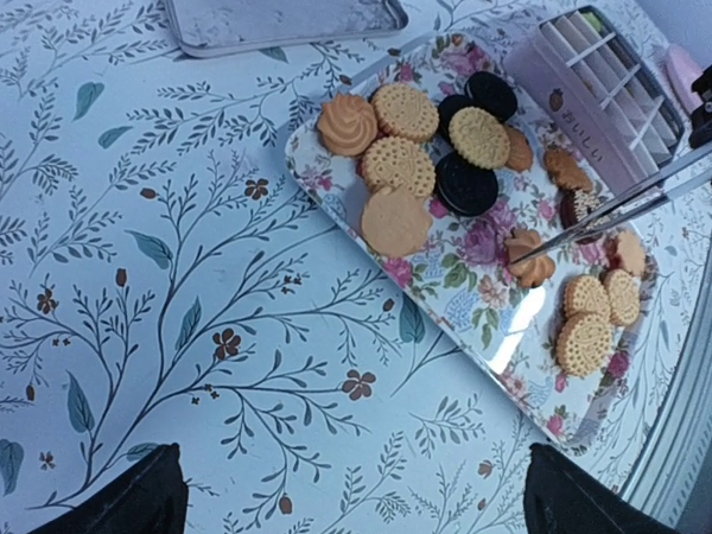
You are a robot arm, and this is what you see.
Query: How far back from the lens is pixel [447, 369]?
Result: 238 mm
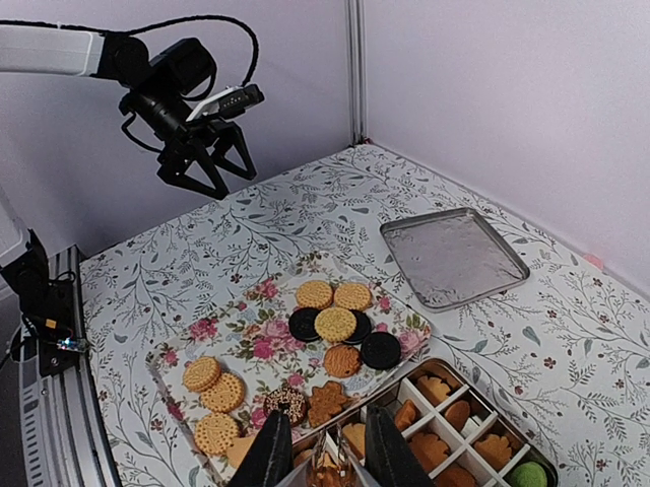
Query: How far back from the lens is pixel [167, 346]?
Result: 388 mm
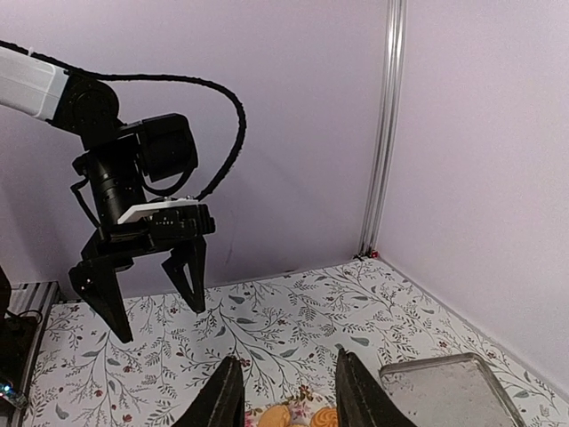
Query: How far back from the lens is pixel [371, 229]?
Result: 741 mm
